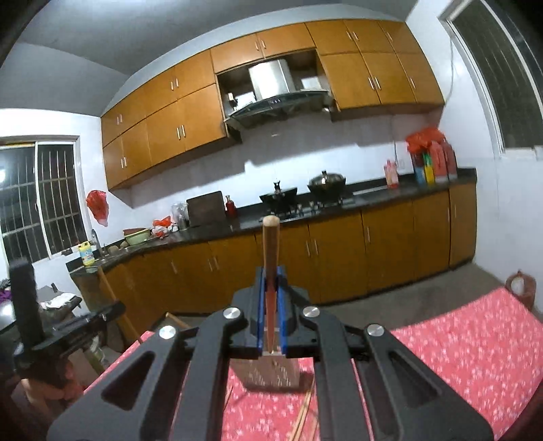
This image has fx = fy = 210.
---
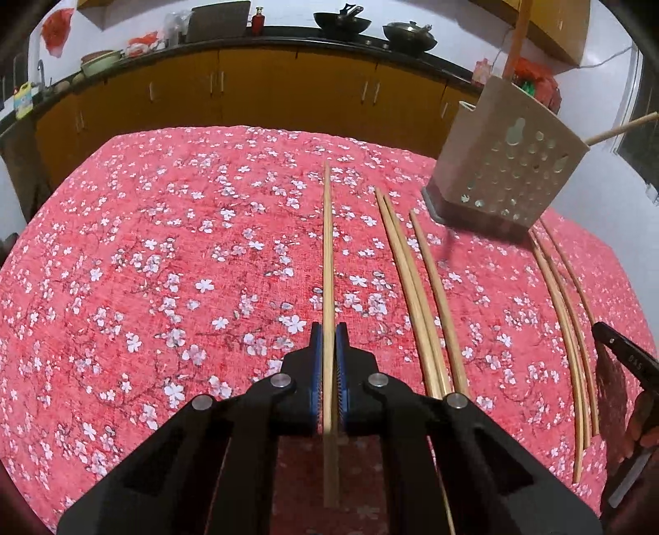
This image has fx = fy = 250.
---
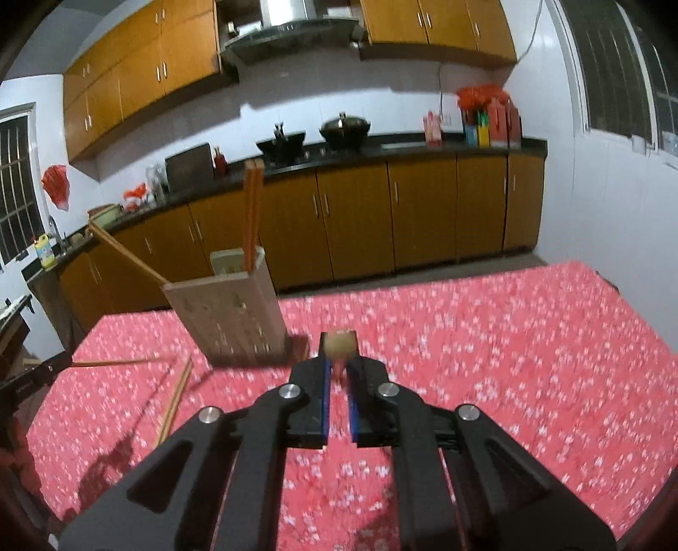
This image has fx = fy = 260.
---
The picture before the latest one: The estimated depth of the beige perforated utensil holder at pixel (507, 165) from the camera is 0.16 m.
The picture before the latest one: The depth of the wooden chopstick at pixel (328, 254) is 0.16 m.
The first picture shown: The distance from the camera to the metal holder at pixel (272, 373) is 0.31 m.
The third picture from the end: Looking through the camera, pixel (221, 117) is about 1.53 m away.
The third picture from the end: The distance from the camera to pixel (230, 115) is 1.45 m.
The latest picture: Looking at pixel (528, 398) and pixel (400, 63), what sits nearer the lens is pixel (528, 398).
